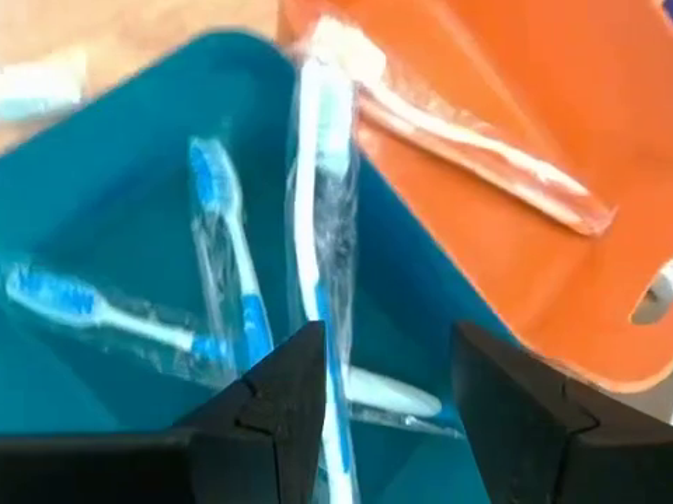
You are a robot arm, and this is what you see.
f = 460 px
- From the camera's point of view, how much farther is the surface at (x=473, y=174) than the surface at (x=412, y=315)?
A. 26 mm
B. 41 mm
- B
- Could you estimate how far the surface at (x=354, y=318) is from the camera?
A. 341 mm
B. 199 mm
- B
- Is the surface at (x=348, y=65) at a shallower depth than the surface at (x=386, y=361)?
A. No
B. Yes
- B
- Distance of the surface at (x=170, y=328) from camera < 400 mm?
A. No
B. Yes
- B
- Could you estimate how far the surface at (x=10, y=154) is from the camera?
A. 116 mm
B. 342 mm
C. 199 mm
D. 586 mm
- A
